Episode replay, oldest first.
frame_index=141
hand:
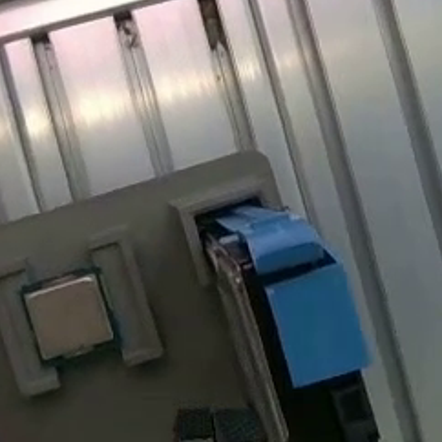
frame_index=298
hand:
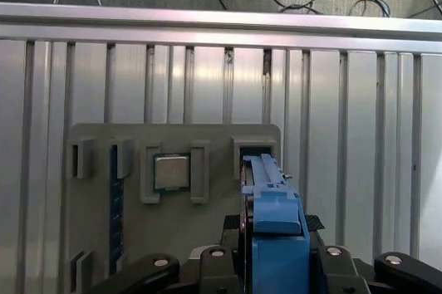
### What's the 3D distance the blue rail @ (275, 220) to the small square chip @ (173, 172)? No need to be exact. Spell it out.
Twenty-one centimetres

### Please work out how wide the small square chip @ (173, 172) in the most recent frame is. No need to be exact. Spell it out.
Three centimetres

